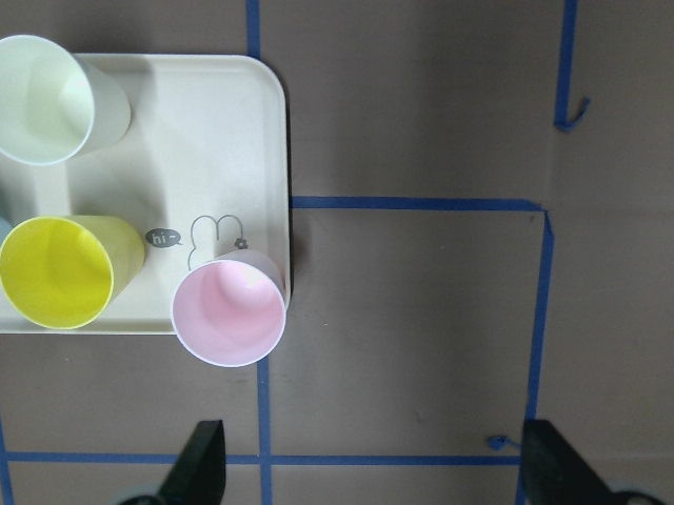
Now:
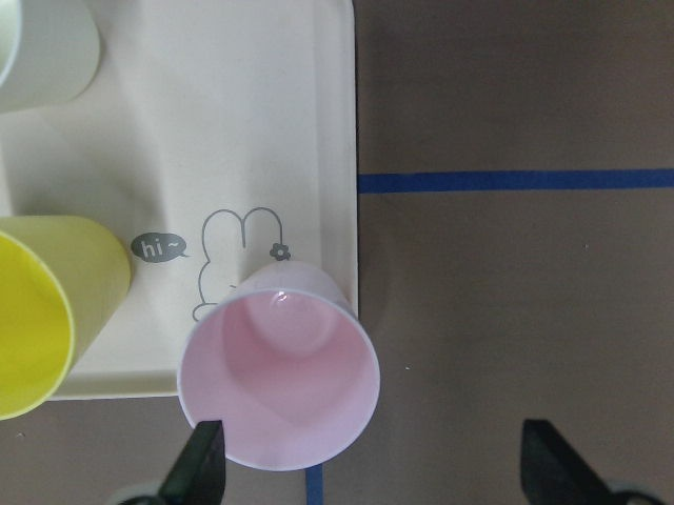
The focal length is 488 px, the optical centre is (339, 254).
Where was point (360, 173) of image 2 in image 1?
[293, 195]
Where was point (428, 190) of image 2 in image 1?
[336, 207]
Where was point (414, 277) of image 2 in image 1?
[328, 263]
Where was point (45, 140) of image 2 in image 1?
[95, 168]
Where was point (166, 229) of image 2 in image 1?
[168, 227]
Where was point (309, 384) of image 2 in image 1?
[255, 328]
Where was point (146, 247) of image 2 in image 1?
[155, 238]
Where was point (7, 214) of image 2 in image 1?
[68, 213]
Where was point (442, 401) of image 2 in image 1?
[348, 347]
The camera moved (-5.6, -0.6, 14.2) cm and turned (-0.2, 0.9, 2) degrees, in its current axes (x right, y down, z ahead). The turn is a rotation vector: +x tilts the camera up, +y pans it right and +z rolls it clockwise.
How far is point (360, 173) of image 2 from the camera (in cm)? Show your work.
Same point in image 1: (293, 195)
Lens distortion: small
Corrected for the turn = (293, 195) rotated by (0.2, -0.9, -2) degrees = (283, 195)
Shift in x = 283 - 360 = -77 px
Pixels from centre = 283 - 339 = -56 px
Depth = (focal length · move right - pixels from centre · move ahead) / shift = (488 · (-5.6) - (-56) · 14.2) / (-77) = (-2732.8 - (-795.2)) / (-77) = -1937.6 / (-77) = 25.2 cm
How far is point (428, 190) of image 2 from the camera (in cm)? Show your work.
Same point in image 1: (336, 207)
Lens distortion: small
Corrected for the turn = (336, 207) rotated by (0.2, -0.9, -2) degrees = (327, 206)
Shift in x = 327 - 428 = -101 px
Pixels from centre = 327 - 339 = -12 px
Depth = (focal length · move right - pixels from centre · move ahead) / shift = (488 · (-5.6) - (-12) · 14.2) / (-101) = (-2732.8 - (-170.4)) / (-101) = -2562.4 / (-101) = 25.4 cm
